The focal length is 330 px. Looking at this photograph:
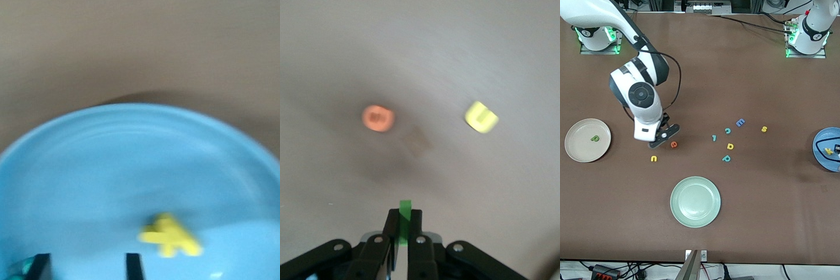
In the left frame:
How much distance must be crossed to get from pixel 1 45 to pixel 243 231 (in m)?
0.175

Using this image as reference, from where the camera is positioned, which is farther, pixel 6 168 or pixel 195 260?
pixel 195 260

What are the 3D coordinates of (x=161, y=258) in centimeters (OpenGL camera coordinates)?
(1.3, -7.6, -20.9)

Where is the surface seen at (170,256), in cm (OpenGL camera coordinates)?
(1.9, -7.4, -20.8)

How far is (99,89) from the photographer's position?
0.593 feet

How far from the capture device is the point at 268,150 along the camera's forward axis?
190 millimetres

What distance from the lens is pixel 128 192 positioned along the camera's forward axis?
0.195 m

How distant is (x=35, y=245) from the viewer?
0.209 metres

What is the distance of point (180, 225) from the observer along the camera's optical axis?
0.200m

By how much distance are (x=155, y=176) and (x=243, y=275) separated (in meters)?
0.086

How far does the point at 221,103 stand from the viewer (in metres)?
0.182

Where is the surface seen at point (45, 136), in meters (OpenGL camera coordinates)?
(-0.051, 0.002, -0.172)

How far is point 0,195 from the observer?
186 mm

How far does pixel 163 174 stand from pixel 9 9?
4.84 inches

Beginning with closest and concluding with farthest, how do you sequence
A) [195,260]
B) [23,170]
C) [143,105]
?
[143,105], [23,170], [195,260]

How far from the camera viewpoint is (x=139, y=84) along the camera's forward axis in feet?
0.589

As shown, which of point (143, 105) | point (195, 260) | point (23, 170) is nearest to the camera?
point (143, 105)

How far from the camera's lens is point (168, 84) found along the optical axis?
179 mm

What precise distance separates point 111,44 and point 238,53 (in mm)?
66

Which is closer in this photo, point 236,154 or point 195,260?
point 236,154

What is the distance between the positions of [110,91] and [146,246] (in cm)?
10.0

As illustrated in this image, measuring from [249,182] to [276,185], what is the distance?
1.4cm

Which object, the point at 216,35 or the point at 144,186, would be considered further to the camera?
the point at 144,186
